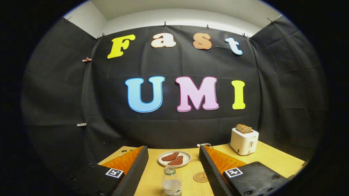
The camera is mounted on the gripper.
camera range to the plate near (x=185, y=159): 50.5 cm
the plate near (x=185, y=159)–the surface at (x=163, y=69) distance: 73.2 cm
deeper of the surface at (x=129, y=91) and the coaster near (x=200, y=177): the surface at (x=129, y=91)
